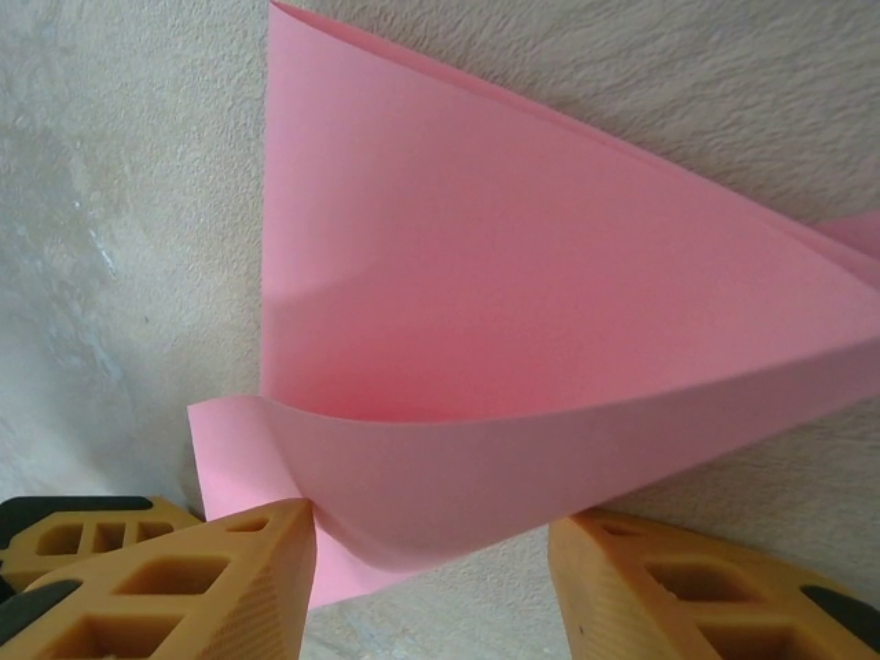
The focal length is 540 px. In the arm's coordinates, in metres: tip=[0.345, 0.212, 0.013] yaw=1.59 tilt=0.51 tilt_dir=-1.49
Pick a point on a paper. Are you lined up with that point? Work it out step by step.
Paper: pixel (527, 322)
Where the gripper would land: (443, 518)
Gap right in the picture ≈ 0.013 m
Gap up in the picture ≈ 0.042 m
Picture right, in the arm's axes = (cos(yaw), sin(yaw)) = (cos(1.59), sin(1.59)) = (-0.019, 1.000)
Picture up, in the arm's axes = (-sin(yaw), cos(yaw)) = (-1.000, -0.019)
Move = gap right * picture right + gap up * picture up = 0.013 * (-0.019, 1.000) + 0.042 * (-1.000, -0.019) = (-0.042, 0.012) m
New position = tip + move = (0.345, 0.212) + (-0.042, 0.012) = (0.303, 0.224) m
Length of the move = sqrt((-0.042)^2 + 0.012^2) = 0.044 m
Lined up (within 0.02 m)? 0.044 >= 0.02, so no
